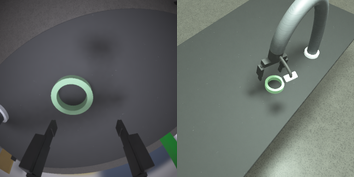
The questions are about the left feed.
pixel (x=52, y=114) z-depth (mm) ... 259
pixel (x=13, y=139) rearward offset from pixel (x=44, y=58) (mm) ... 140
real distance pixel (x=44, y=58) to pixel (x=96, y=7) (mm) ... 918
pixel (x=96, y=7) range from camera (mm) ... 655
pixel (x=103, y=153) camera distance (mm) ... 408
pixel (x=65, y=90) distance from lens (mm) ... 227
